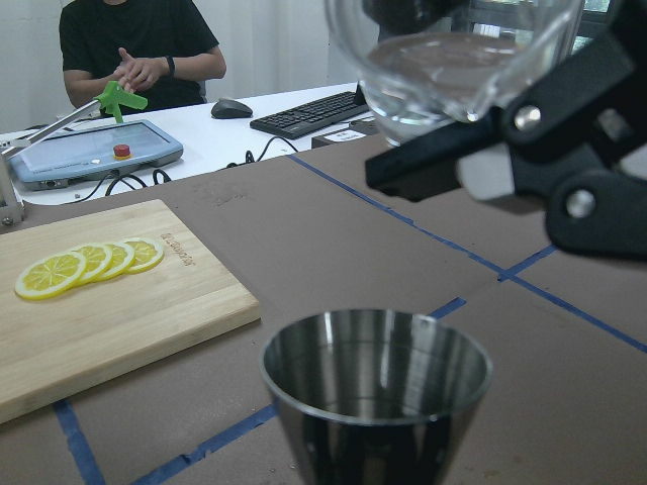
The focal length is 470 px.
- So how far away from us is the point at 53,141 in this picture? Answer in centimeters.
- I'd estimate 95.6 cm.
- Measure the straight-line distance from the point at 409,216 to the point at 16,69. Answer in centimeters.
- I get 219.4 cm.
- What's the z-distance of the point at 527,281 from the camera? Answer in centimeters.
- Around 47.0 cm.
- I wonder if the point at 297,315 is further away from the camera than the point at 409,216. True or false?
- False.
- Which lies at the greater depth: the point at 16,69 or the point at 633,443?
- The point at 16,69 is the farther one.
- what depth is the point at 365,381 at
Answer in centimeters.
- Close to 12.9 cm.
